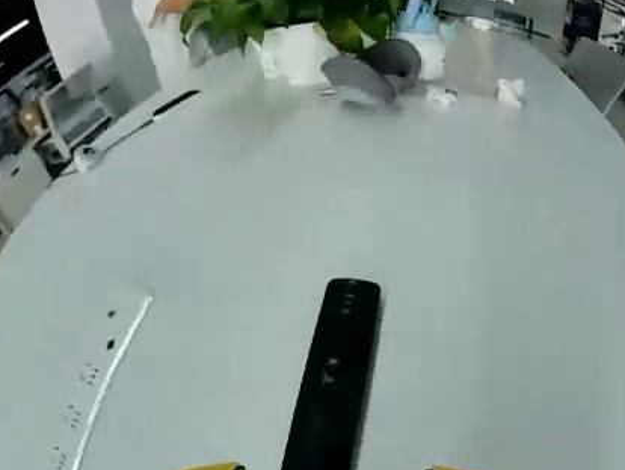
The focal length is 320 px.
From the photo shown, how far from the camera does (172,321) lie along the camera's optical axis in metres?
0.232

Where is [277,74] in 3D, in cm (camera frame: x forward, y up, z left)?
(58.6, 32.7, 7.6)

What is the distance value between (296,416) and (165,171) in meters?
0.372

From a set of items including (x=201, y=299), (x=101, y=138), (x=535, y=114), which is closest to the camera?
(x=201, y=299)

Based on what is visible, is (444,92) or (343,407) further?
(444,92)

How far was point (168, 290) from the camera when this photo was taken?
0.836 feet

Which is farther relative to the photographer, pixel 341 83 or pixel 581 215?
pixel 341 83

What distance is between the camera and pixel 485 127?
1.203 ft

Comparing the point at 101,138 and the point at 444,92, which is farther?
the point at 101,138

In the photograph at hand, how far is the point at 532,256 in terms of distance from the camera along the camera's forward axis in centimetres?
21.8

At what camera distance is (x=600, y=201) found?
25.4 cm

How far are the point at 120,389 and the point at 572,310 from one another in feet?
1.179

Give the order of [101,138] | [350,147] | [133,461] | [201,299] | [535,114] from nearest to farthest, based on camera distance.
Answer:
[133,461] → [201,299] → [350,147] → [535,114] → [101,138]

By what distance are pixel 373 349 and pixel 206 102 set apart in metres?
0.587

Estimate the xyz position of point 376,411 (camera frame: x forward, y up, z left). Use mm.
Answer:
(161, -101, -36)

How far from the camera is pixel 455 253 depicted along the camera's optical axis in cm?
23.2

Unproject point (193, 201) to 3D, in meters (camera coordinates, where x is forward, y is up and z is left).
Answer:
(0.337, 0.041, 0.130)

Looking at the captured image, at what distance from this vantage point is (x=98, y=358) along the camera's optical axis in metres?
0.220

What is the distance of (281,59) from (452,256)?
1.482 ft

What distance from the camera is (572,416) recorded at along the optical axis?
12.7 centimetres

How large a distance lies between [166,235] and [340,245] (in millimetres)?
181

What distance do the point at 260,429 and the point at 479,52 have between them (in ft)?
1.832

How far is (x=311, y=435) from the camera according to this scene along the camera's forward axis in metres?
0.150
